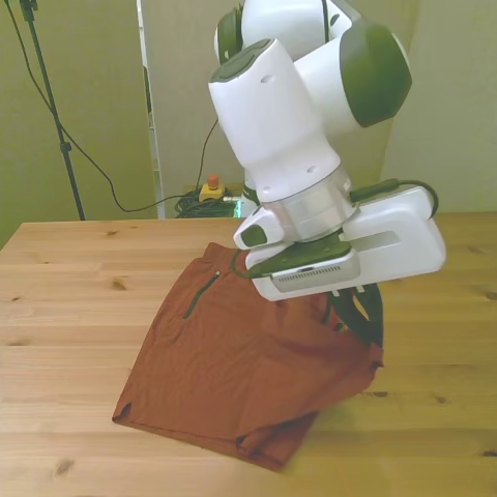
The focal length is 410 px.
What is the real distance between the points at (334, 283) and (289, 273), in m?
0.05
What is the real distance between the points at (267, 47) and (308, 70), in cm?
7.9
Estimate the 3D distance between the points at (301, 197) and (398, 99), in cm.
14.3
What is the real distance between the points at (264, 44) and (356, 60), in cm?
9.4
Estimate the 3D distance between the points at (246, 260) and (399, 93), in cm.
22.4
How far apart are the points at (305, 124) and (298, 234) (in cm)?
10.0
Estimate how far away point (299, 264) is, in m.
0.44
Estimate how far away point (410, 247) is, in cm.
37.2
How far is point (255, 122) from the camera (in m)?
0.35
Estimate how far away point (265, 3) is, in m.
0.56
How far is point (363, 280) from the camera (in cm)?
41.2
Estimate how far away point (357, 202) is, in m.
0.39
